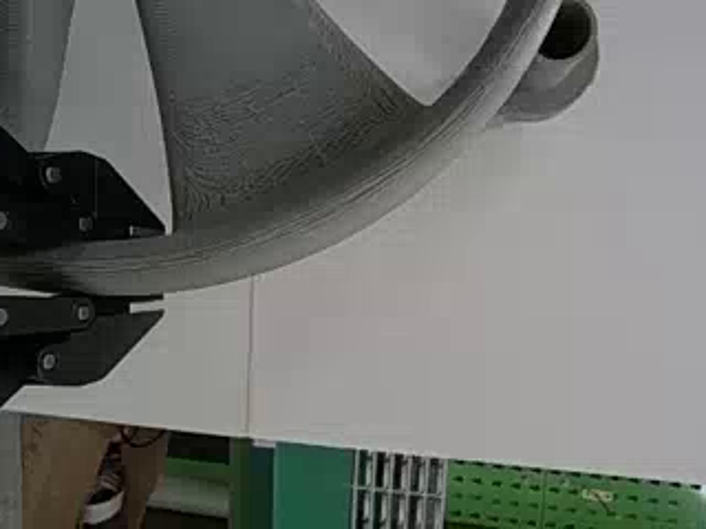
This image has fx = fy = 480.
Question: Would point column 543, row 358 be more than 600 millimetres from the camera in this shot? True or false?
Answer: False

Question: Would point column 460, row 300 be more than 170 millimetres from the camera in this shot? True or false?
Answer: True

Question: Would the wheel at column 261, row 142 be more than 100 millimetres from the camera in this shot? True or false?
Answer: True

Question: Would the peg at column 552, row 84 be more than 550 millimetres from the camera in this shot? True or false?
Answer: False

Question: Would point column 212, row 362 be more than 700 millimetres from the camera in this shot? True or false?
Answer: False

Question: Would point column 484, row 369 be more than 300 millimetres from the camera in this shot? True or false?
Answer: True

